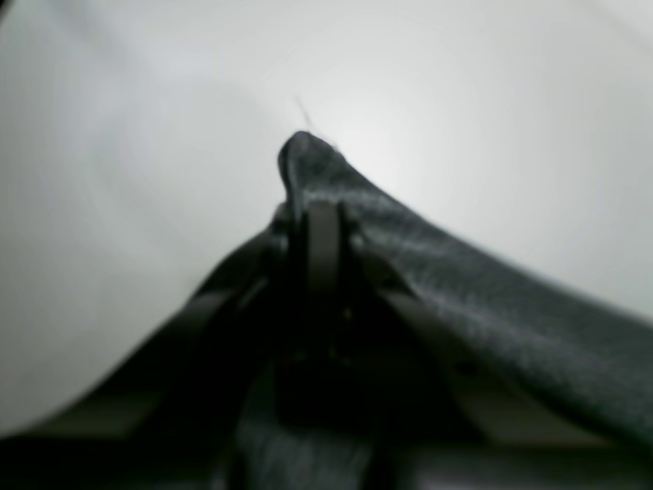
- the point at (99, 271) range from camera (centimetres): 18.9
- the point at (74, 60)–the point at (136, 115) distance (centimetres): 5.6
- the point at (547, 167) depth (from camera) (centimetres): 23.4
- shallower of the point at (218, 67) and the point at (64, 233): point at (64, 233)
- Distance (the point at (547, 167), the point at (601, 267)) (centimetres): 6.7
